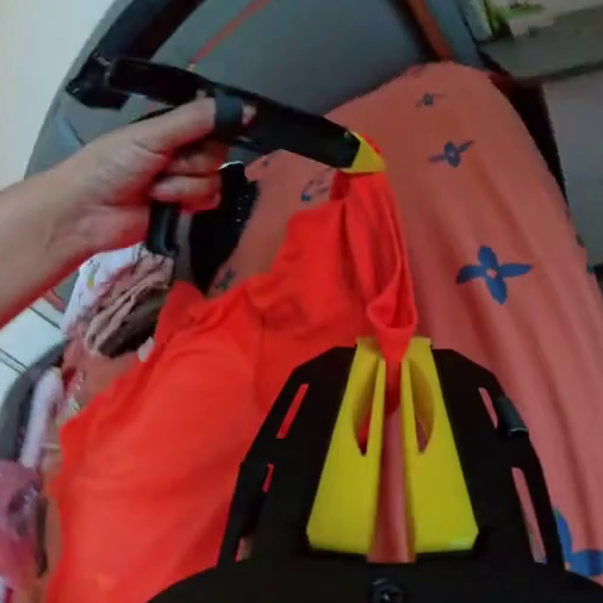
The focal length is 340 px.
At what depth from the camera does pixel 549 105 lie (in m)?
0.360

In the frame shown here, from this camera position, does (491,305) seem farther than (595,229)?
No

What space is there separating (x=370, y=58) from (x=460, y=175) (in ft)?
1.499

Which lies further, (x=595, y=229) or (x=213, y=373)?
(x=595, y=229)

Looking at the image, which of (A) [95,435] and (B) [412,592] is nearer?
(B) [412,592]

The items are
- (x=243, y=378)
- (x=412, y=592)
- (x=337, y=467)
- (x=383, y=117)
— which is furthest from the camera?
(x=383, y=117)

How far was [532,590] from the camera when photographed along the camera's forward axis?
31 mm

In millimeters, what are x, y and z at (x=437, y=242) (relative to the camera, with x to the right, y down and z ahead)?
(94, -43, 220)

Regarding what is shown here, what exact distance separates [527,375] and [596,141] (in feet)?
1.725

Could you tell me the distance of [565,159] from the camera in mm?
413

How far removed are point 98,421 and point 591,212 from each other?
0.923 meters

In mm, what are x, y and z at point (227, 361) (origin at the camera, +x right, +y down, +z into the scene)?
(-71, 55, 311)

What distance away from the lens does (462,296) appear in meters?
0.180

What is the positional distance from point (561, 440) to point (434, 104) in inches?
16.00

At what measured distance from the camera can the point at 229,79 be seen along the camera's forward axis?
630mm

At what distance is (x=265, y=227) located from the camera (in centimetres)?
46.7

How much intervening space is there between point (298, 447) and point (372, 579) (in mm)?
37

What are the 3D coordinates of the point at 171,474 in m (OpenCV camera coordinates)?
(-0.130, 0.156, 0.282)

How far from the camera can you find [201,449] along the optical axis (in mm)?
271

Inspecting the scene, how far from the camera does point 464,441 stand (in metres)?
0.068

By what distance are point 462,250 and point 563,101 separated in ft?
1.334

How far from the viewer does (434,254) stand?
0.216 metres

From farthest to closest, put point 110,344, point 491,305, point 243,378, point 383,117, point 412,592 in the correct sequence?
1. point 110,344
2. point 383,117
3. point 243,378
4. point 491,305
5. point 412,592
